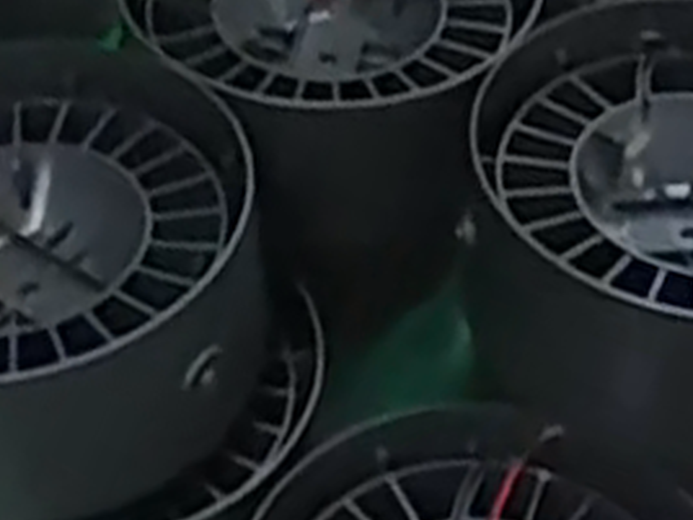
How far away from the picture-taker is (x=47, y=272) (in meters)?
0.475

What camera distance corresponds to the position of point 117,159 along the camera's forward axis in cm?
49.3

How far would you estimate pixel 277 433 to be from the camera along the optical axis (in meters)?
0.488

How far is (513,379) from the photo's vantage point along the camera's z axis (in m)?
0.475

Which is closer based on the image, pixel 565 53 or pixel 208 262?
pixel 208 262

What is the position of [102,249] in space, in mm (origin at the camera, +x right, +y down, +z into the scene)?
(-75, -3, 483)

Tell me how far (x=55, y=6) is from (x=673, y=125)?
272 millimetres

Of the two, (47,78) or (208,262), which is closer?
(208,262)

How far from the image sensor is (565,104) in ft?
1.649

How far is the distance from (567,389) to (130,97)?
0.162 metres

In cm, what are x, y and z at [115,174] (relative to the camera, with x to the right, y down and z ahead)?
(-7.1, -2.6, 48.0)

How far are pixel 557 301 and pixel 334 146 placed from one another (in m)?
0.086

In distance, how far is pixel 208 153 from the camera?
477mm

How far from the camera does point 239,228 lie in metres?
0.454

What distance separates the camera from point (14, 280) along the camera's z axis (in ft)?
1.571

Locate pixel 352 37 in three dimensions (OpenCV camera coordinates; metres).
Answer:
(0.002, -0.079, 0.559)

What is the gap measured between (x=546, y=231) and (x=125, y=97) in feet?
0.458

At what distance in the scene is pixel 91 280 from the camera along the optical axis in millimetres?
472

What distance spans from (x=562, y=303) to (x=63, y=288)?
0.148 meters

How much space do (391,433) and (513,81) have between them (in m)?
0.124
